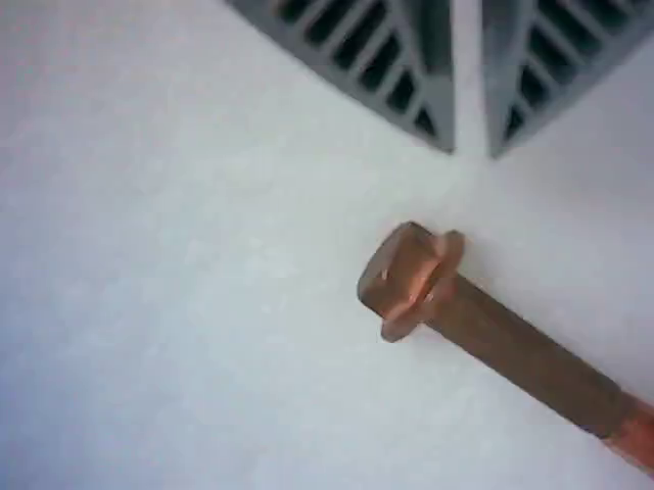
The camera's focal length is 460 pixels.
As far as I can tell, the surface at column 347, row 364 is 158 mm from the camera.
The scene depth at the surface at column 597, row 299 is 164 mm.
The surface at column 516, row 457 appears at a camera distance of 148 mm.
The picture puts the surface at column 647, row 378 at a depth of 155 mm.
